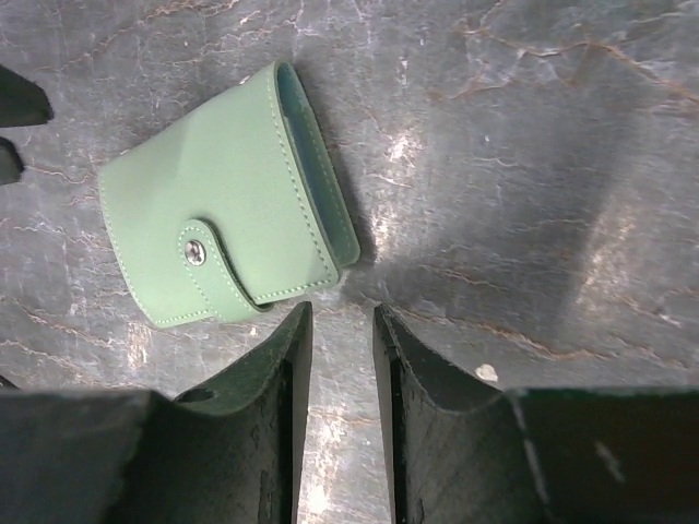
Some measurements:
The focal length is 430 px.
The estimated depth of point <91, 51> from the camera is 7.6 in.
Judging by eye, point <505, 137> is 5.1 in from the camera.
Judging by eye, point <332, 420> is 7.1 in from the camera.
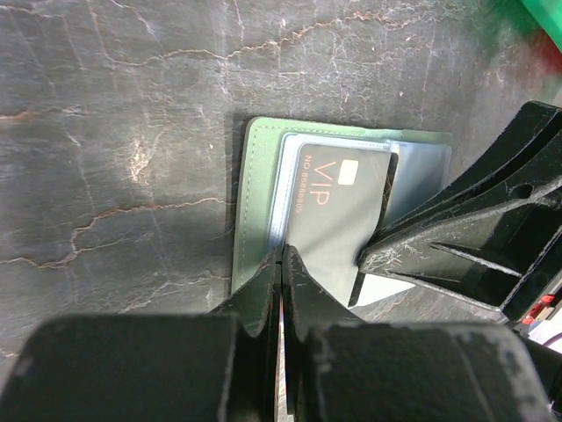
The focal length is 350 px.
The estimated depth of point <399, 118> from the camera is 7.5 in.
Judging by eye, point <99, 269> is 4.3 in from the camera.
Judging by eye, point <435, 173> is 8.2 in from the camera.
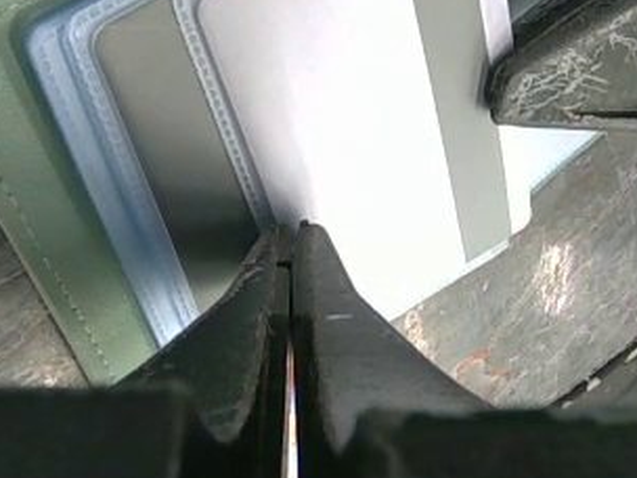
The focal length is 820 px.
The estimated depth of point <550, 271> from the camera is 9.5 in.
Judging by eye, point <95, 101> is 5.0 in from the camera.
Judging by eye, point <596, 198> is 9.5 in from the camera.
